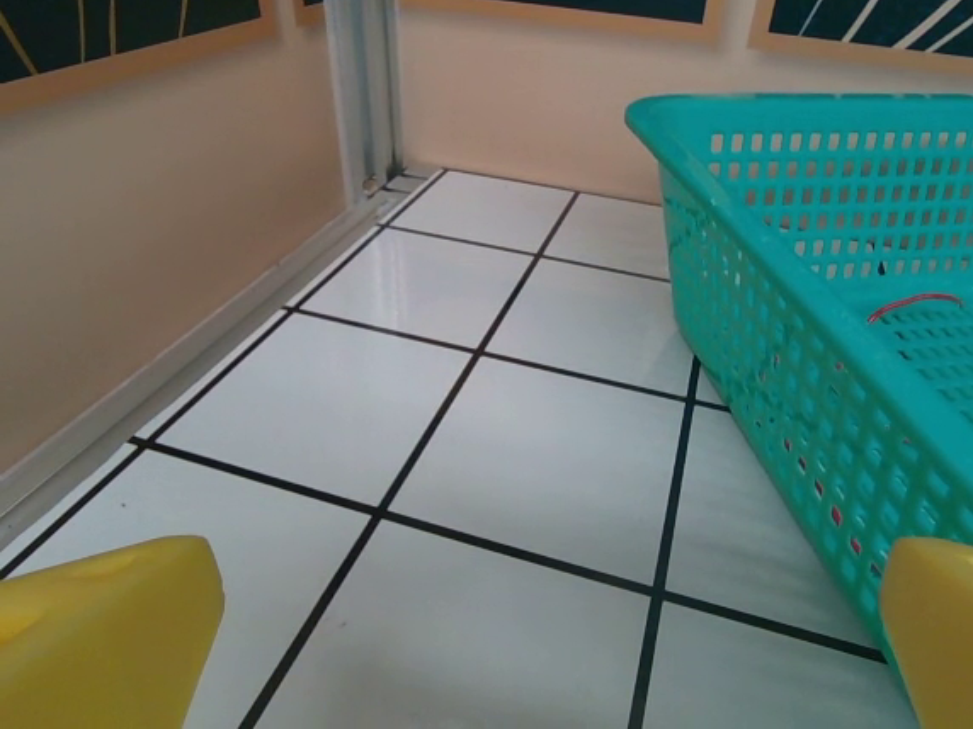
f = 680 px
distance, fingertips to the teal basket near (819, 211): 31.3 cm
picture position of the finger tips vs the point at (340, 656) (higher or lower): higher
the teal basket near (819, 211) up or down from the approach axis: down
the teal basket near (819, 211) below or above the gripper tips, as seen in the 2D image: above
